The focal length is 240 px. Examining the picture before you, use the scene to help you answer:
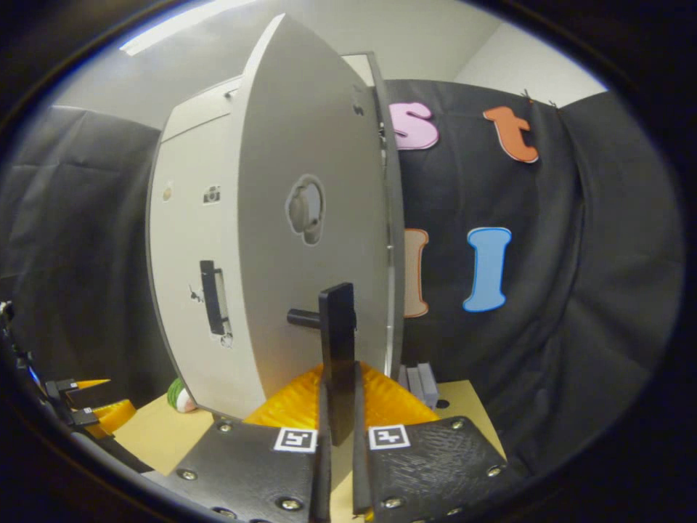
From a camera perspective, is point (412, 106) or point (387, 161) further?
point (412, 106)

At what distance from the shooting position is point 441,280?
0.696 m

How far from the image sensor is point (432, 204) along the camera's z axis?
662mm

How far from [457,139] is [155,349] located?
168.4cm

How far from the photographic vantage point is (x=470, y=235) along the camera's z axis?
650 millimetres

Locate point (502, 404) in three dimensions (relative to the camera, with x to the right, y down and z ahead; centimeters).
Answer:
(77.6, 78.9, 74.5)

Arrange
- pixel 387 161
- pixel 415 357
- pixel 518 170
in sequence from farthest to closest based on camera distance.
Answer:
pixel 415 357, pixel 518 170, pixel 387 161

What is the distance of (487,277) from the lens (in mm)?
660

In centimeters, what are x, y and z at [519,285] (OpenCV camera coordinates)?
(58.4, 8.9, 63.6)

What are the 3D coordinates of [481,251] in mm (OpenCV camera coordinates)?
(420, -37, 650)

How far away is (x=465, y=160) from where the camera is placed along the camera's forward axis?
2.027ft

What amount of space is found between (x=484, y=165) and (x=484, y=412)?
0.940 meters

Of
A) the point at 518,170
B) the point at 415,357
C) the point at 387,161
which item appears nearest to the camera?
the point at 387,161

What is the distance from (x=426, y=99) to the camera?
0.617 meters

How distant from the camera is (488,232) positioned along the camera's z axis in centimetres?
63.4

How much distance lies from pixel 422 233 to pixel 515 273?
361mm

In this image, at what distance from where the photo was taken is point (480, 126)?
582 millimetres

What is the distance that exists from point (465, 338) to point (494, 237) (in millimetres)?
409

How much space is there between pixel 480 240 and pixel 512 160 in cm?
35.3

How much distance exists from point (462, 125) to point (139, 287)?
5.086 ft

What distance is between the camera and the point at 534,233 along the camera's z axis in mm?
595

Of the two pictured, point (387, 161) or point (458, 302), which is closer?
point (387, 161)
